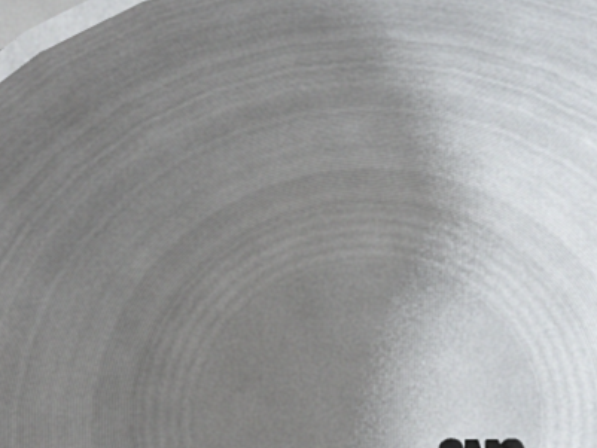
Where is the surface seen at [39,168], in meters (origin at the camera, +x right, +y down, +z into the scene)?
(-0.039, -0.008, 0.112)

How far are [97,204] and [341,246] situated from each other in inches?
1.80

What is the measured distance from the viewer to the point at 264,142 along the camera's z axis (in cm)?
12.5

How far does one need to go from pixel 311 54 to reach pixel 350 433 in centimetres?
8.0

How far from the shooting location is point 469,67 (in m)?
0.108

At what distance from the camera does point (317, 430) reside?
0.482 feet

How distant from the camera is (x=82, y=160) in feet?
0.379

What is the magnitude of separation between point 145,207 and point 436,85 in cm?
5.5

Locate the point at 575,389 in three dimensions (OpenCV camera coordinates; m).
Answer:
(0.056, 0.033, 0.140)

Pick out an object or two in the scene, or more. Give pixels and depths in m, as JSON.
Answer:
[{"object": "bowl", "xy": [361, 244], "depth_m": 0.139}]

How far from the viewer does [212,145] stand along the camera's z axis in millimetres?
123

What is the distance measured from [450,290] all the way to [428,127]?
0.036 m

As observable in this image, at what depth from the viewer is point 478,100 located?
11.3 cm

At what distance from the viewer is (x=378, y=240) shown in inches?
5.45

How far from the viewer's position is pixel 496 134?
4.68 inches
